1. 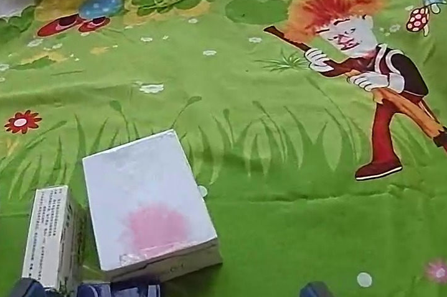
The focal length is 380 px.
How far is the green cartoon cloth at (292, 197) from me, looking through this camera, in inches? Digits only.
9.9
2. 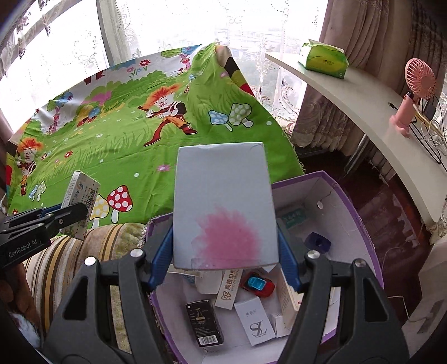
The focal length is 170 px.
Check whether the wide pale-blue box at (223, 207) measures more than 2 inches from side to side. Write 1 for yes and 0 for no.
1
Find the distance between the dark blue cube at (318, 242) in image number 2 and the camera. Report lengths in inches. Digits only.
11.1
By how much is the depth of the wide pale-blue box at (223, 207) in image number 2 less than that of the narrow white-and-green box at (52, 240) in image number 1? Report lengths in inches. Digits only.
4.3
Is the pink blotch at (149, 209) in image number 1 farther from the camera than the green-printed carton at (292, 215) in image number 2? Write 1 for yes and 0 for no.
0
